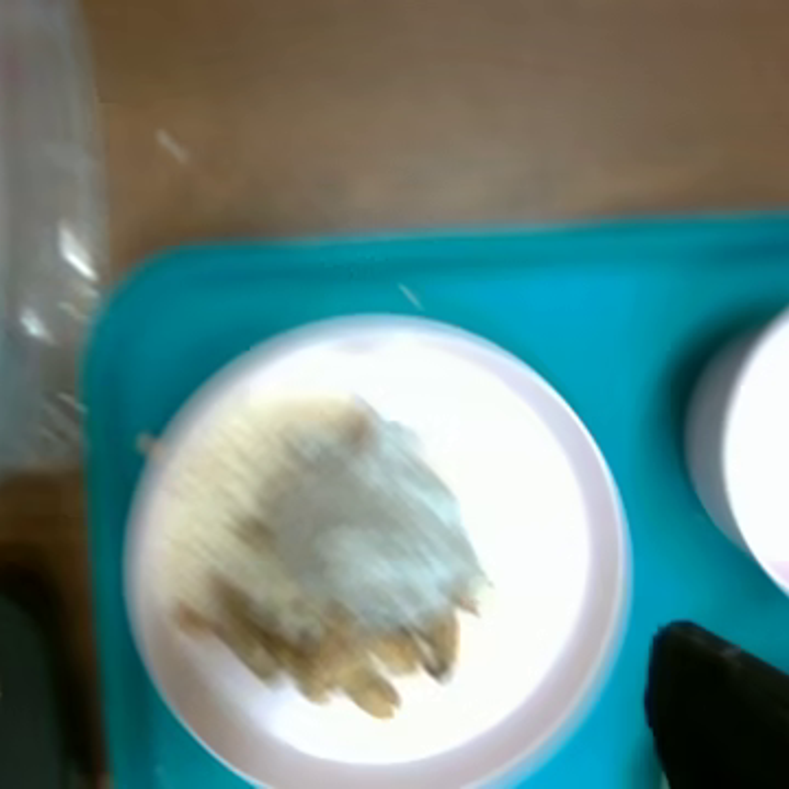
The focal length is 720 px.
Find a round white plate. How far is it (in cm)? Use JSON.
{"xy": [511, 452], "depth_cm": 27.8}
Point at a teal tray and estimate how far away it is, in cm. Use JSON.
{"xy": [610, 299], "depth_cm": 28.3}
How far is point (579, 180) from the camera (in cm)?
28.4
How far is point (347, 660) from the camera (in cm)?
26.7
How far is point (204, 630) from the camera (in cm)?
27.3
